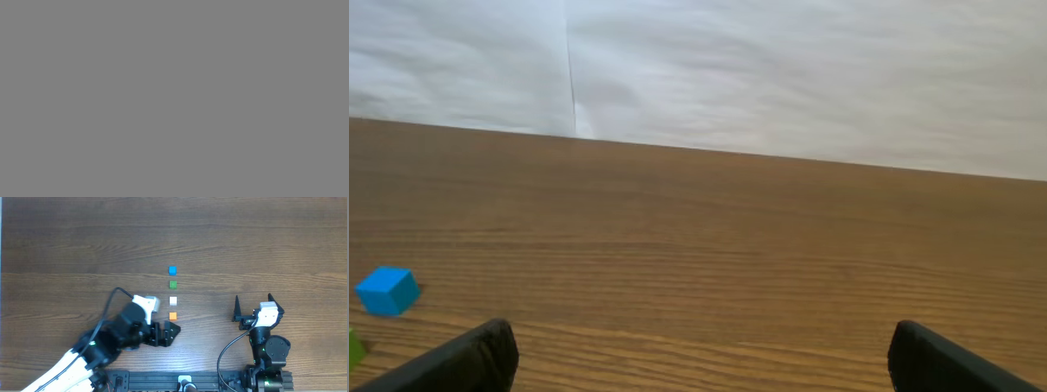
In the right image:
[request] Please say distance from gripper finger tip until the blue cube @ (386, 291).
[reply] About 31.2 cm straight-line.
